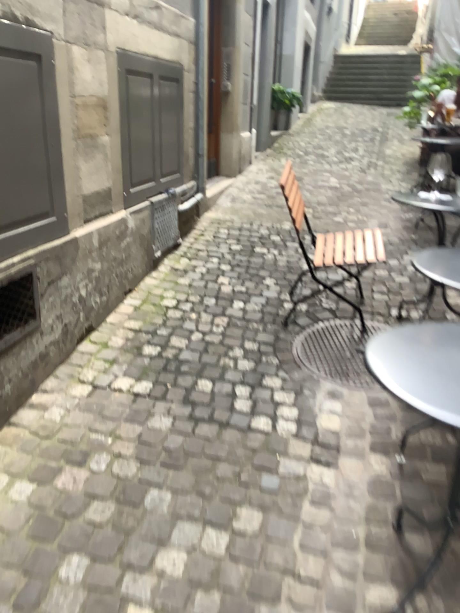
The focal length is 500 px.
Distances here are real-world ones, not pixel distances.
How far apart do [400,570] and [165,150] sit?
2895 mm

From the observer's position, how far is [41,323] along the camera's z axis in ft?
7.29

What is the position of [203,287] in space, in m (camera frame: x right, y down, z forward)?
(-0.17, -0.08, 3.35)

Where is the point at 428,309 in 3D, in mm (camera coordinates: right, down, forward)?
(1298, 59, 3262)

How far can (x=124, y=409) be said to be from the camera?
2.21 meters

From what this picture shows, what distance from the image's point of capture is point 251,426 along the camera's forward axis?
2.16 metres

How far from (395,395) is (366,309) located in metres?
2.23

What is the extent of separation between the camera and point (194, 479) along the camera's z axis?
188 centimetres

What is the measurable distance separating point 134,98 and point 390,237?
252cm

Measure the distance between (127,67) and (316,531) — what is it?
8.21 feet

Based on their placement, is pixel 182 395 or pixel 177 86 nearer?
pixel 182 395

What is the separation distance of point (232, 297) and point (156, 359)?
0.84m

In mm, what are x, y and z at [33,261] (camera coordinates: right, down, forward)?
(-828, -164, 2127)

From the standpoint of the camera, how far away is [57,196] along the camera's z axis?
2.25 m

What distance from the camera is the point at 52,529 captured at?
1.64 meters

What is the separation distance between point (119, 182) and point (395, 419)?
1929mm

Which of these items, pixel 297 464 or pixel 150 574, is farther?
pixel 297 464

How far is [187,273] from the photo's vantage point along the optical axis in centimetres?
353

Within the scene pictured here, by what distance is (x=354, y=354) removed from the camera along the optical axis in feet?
8.98

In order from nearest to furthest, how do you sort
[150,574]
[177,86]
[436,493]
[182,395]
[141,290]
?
[150,574] → [436,493] → [182,395] → [141,290] → [177,86]

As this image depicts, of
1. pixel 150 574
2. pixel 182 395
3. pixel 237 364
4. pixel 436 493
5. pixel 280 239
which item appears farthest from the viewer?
pixel 280 239

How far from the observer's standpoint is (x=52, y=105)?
2139mm

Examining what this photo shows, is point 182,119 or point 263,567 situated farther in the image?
point 182,119
